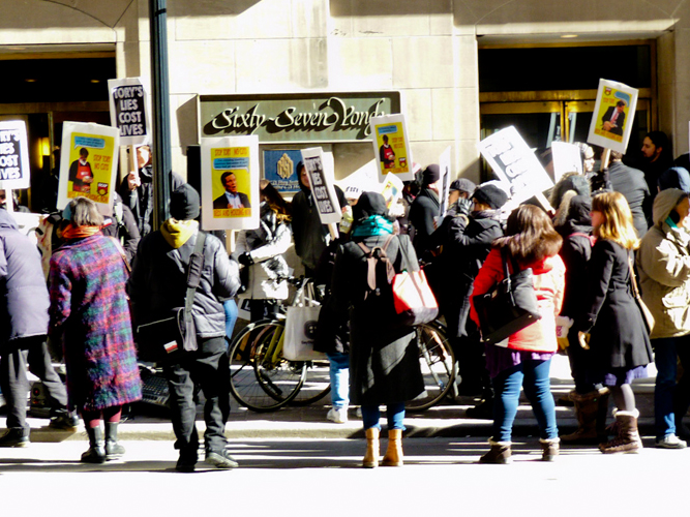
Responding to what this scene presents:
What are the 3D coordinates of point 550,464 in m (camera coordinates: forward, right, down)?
(7.52, 1.34, 1.35)

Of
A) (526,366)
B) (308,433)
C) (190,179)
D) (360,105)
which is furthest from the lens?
(360,105)

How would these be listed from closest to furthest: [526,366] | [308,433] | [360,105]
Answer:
1. [526,366]
2. [308,433]
3. [360,105]

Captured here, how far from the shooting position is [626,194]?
10.2 metres

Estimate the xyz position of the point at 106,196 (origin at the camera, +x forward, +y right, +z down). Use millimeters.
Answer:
(9720, -1958, -506)

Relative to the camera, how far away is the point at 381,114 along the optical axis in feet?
46.2

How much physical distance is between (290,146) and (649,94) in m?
4.58

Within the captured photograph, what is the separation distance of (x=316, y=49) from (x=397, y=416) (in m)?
7.39

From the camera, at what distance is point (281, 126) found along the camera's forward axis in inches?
554

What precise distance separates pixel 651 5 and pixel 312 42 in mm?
4121

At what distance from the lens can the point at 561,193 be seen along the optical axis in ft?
30.4

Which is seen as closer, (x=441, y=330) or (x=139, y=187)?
(x=441, y=330)

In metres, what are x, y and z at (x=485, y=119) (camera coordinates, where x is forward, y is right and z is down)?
(14.64, 1.78, -1.76)

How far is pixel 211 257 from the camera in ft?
24.9

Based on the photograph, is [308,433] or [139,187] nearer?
[308,433]

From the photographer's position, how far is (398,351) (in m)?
7.56

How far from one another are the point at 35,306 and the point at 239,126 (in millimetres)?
5871

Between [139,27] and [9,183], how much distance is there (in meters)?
4.37

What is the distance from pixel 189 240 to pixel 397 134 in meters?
3.73

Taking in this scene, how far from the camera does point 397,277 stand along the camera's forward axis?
7490mm

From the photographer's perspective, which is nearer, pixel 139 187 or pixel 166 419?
pixel 166 419

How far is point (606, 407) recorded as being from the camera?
8.13 meters

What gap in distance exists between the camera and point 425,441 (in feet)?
28.8
